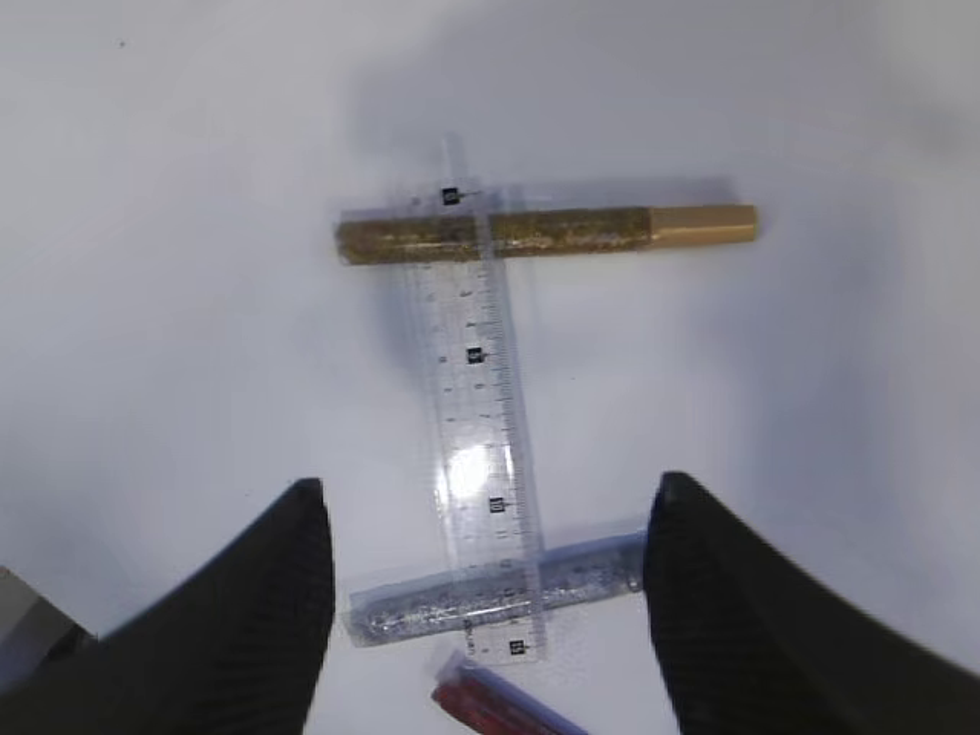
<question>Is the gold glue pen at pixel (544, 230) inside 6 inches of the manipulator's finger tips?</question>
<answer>Yes.</answer>
